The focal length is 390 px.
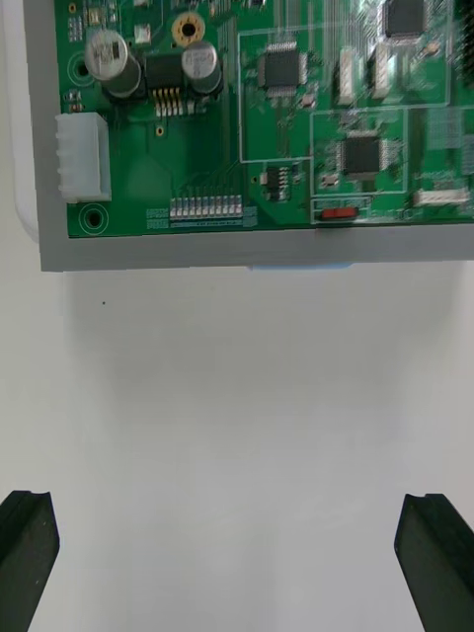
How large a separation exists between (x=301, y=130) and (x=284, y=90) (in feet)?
0.04

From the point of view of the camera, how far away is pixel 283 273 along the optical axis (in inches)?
10.20

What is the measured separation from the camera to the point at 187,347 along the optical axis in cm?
27.0

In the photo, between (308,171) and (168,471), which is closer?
(308,171)

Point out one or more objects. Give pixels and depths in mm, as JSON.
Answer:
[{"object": "board", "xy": [246, 119], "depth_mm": 112}]

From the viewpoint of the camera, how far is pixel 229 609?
0.28 m

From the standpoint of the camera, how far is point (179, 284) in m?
0.27

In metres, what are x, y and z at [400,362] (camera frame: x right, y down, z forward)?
(0.112, 0.030, 0.256)

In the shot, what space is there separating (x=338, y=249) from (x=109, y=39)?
84 mm

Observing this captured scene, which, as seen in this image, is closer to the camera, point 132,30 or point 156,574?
point 132,30

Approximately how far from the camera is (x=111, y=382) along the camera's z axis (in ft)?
0.91

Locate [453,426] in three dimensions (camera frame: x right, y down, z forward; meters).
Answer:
(0.148, 0.073, 0.256)

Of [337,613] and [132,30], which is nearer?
[132,30]

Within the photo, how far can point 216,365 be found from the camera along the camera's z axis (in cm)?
26.9

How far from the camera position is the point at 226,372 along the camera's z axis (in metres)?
0.27

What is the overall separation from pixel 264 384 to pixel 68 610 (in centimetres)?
23.4

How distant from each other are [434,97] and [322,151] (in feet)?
0.11

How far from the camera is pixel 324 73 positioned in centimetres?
10.8
